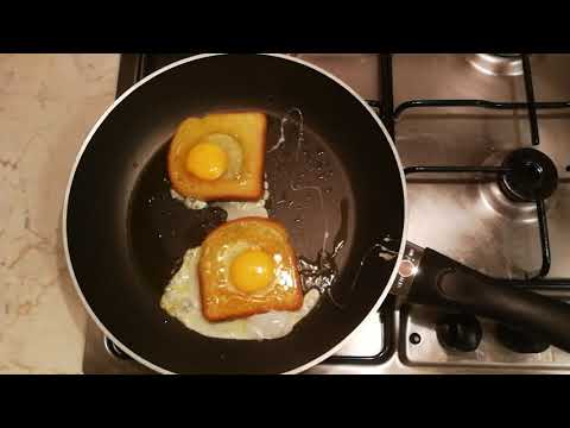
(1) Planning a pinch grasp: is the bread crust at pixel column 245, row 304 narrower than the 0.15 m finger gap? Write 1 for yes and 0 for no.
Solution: 1
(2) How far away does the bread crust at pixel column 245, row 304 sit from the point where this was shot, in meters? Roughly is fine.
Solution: The depth is 0.66 m.
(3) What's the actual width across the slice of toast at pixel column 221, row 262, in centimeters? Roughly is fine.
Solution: Something like 9 cm.
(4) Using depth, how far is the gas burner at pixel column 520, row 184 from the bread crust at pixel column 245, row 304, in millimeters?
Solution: The distance is about 252 mm.
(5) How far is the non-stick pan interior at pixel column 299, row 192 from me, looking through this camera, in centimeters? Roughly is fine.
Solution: I'd say 69 cm.
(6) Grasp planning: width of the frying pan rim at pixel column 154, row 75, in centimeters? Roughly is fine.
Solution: The frying pan rim at pixel column 154, row 75: about 28 cm.
